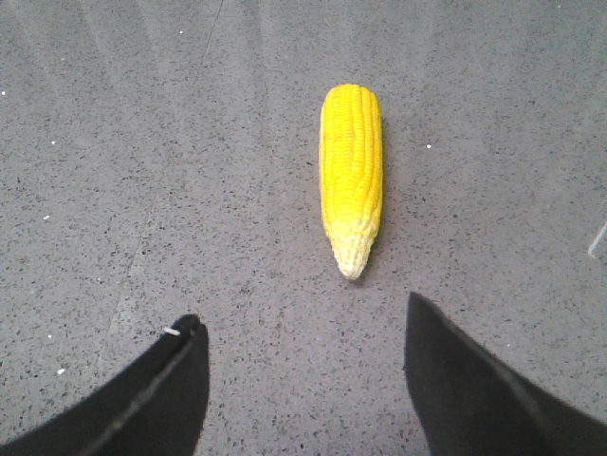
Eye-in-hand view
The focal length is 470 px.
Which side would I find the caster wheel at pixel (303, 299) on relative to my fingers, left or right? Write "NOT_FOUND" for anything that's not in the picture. NOT_FOUND
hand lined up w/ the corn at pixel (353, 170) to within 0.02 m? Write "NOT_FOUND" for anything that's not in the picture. No.
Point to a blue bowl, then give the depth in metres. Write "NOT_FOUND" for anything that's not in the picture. NOT_FOUND
